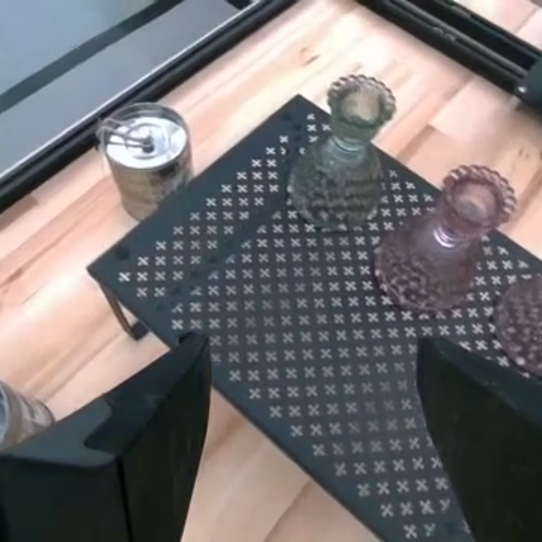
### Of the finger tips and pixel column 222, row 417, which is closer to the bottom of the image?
Pixel column 222, row 417.

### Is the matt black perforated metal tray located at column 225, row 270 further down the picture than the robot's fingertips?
No.

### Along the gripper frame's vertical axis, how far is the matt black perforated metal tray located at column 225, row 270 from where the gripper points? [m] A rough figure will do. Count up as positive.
-0.05

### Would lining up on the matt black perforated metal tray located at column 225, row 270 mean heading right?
No.

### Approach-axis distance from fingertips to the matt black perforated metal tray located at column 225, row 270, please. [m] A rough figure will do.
0.21

